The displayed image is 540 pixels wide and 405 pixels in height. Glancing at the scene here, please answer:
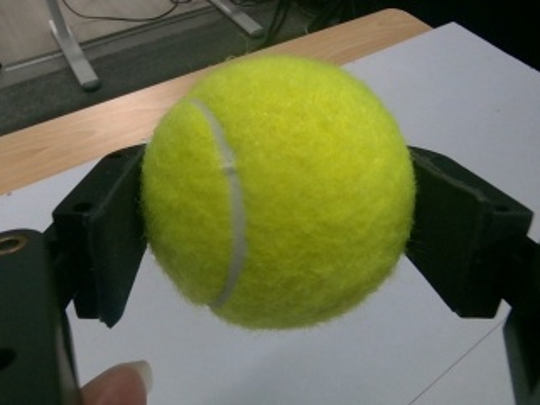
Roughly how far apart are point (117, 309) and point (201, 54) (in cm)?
168.0

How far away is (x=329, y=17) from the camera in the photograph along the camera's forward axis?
1480mm

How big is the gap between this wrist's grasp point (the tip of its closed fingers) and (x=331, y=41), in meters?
0.482

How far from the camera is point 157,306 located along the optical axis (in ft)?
0.838

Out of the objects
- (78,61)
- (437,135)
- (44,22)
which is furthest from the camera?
(44,22)

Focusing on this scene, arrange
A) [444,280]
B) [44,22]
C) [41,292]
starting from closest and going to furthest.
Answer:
[41,292] → [444,280] → [44,22]

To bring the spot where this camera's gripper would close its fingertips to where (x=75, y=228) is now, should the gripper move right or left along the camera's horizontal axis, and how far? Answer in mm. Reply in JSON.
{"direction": "left", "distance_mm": 37}

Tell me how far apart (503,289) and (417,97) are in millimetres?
391

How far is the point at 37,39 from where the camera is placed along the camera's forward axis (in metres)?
1.553

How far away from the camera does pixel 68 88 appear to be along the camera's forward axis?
1.376 meters

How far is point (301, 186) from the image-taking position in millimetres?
61

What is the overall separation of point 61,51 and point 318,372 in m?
1.747

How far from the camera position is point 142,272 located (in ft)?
0.883

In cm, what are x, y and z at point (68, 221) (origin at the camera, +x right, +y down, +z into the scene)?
(-4.0, 0.4, 7.0)

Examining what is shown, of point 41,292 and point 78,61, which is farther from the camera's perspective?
point 78,61

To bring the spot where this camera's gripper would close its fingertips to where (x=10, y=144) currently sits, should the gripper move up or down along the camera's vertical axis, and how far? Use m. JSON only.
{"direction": "up", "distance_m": 0.056}

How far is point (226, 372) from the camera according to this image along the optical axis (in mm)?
235

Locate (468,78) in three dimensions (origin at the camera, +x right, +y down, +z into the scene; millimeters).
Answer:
(242, -152, 461)

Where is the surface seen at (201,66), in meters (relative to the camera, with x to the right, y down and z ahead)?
(-0.293, -0.579, 1.543)

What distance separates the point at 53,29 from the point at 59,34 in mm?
80

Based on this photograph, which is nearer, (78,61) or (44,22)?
(78,61)

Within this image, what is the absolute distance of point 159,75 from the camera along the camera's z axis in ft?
4.852

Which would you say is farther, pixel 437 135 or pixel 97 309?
pixel 437 135

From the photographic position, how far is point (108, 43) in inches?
62.55

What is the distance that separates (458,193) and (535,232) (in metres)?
0.311

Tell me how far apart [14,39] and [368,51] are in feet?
5.580

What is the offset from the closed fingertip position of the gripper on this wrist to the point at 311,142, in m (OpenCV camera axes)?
(0.009, -0.005, -0.047)
